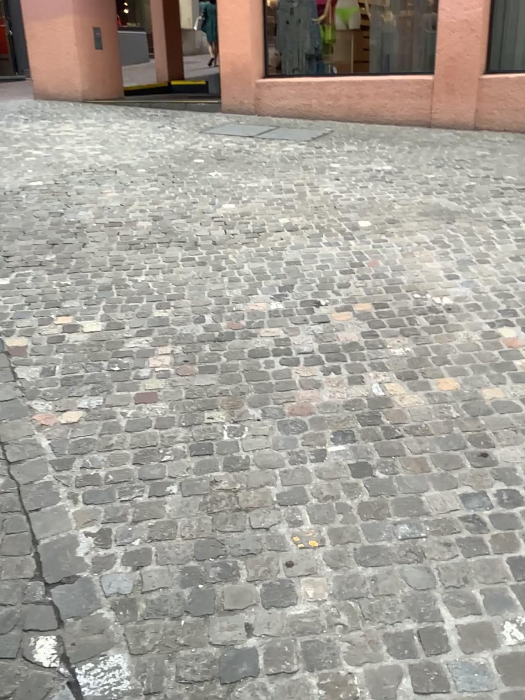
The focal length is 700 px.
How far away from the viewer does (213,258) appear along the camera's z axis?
14.4 feet

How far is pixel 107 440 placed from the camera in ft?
8.69

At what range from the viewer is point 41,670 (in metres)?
1.74

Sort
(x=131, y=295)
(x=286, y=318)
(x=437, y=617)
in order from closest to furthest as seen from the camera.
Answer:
(x=437, y=617)
(x=286, y=318)
(x=131, y=295)

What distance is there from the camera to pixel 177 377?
10.1 ft

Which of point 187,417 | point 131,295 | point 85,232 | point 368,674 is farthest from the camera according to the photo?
point 85,232

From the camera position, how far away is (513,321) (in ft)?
11.2

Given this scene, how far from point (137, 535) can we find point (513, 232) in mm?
3448

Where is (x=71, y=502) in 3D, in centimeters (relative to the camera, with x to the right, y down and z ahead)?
(-63, 50, 232)

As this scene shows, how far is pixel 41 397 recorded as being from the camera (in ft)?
9.70

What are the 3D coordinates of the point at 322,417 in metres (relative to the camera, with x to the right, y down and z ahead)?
(0.23, 0.26, 2.72)

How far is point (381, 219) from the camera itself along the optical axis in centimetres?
498

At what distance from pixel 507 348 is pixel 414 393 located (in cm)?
62

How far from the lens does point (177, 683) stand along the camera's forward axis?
5.56 ft

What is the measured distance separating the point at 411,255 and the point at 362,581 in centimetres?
274

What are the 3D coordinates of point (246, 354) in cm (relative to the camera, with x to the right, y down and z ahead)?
(-7, 2, 324)

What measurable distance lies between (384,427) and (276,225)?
103 inches

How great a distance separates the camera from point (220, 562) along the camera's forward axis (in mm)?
2051

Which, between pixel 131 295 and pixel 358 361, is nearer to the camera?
pixel 358 361

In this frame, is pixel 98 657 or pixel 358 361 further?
pixel 358 361

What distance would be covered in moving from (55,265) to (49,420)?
1.85 metres

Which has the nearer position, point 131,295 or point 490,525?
point 490,525

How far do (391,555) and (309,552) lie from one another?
242 millimetres
